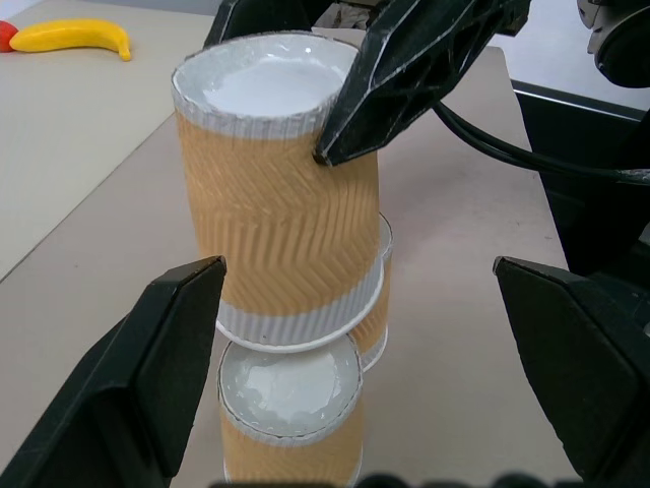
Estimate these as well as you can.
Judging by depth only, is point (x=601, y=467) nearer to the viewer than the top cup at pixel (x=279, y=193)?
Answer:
Yes.
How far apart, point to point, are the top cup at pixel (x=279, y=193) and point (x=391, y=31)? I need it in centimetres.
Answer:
Around 4 cm.
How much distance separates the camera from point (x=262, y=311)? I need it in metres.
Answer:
Around 0.13 m.
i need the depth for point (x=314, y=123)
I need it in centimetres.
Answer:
Around 9 cm.
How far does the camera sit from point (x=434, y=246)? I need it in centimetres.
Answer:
Around 29 cm.
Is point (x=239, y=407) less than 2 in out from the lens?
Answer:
No.
